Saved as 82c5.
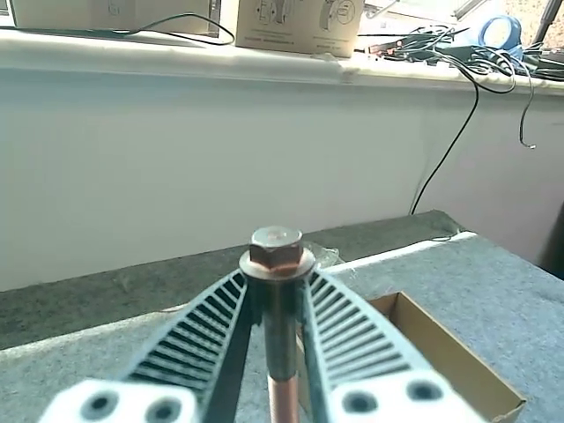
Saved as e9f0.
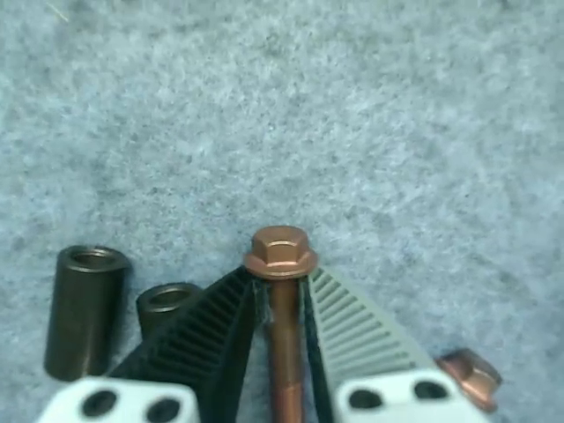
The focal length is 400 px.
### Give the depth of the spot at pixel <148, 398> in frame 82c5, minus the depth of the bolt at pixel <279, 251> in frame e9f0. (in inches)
-1.3

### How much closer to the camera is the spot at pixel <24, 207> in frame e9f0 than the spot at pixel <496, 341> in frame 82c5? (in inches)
13.9

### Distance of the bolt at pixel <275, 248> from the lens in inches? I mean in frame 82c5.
4.6

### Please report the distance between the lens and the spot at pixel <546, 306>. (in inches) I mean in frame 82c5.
21.0

